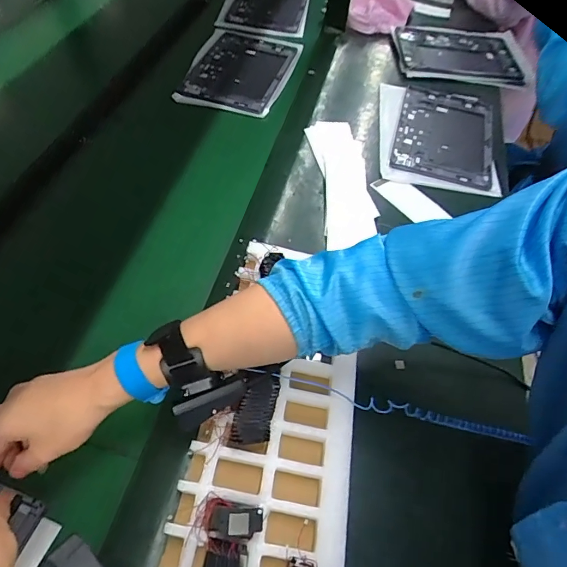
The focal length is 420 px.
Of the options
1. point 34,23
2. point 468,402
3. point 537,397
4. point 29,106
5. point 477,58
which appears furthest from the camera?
point 29,106

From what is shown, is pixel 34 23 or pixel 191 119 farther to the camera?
pixel 34 23

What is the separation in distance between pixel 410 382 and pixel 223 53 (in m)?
0.734

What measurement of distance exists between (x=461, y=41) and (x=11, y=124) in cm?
128.8

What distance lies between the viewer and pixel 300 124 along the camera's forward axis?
71.7 centimetres

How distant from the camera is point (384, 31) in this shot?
0.909m

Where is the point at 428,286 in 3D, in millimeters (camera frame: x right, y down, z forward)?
(104, 2, 298)

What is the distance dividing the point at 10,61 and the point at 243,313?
127.6cm

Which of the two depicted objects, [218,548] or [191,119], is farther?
[191,119]

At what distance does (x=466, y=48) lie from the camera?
2.908 ft

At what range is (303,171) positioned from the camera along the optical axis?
65.2cm

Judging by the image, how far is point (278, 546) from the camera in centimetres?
35.9

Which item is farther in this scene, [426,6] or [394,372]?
[426,6]

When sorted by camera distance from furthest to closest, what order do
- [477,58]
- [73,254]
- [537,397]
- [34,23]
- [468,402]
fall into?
[34,23] > [73,254] > [477,58] > [468,402] > [537,397]

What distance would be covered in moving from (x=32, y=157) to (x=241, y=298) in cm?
135.6

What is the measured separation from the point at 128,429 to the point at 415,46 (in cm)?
90.0

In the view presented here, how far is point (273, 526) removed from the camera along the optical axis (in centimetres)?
37.2

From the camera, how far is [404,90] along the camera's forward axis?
31.30 inches

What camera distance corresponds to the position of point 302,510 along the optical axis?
0.375 metres

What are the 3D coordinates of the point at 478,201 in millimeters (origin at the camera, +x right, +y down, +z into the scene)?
(312, -131, 665)

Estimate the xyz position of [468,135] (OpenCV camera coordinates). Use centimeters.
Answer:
(32.3, -25.9, 72.9)

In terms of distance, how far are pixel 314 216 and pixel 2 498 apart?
1.569 feet

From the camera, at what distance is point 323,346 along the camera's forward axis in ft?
1.154
